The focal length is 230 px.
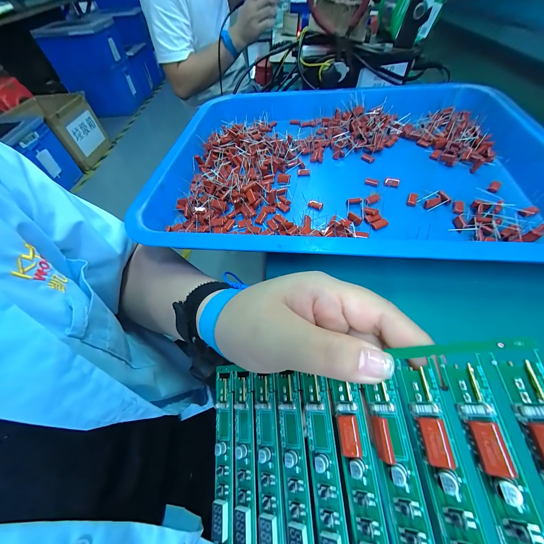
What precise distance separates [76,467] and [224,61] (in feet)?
3.135

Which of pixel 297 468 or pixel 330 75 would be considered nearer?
pixel 297 468

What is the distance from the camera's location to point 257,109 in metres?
0.372

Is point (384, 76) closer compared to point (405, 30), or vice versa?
point (405, 30)

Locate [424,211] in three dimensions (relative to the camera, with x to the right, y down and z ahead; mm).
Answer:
(160, -64, 246)

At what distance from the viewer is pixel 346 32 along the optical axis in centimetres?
33.4

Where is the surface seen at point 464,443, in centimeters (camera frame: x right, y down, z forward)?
(7.3, 6.5, 9.0)

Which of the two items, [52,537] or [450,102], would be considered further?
[450,102]

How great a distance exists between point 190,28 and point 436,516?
1.023m

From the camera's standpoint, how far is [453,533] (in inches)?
3.33

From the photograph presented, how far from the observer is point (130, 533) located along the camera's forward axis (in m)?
0.154

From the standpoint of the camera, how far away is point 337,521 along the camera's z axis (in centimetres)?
10.4

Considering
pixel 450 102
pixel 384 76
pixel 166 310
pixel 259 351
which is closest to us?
pixel 259 351

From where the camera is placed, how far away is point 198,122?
0.341m

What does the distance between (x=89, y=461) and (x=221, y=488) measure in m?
0.086

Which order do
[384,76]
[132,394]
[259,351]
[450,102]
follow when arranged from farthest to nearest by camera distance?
[384,76]
[450,102]
[132,394]
[259,351]

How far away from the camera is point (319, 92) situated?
1.210 ft

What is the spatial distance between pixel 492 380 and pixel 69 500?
22.4 centimetres

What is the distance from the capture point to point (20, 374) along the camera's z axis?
0.118 metres

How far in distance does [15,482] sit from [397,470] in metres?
0.185

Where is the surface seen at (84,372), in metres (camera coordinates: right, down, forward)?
(-0.109, 0.059, 0.137)

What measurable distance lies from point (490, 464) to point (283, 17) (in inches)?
41.30

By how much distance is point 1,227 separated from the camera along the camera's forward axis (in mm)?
138
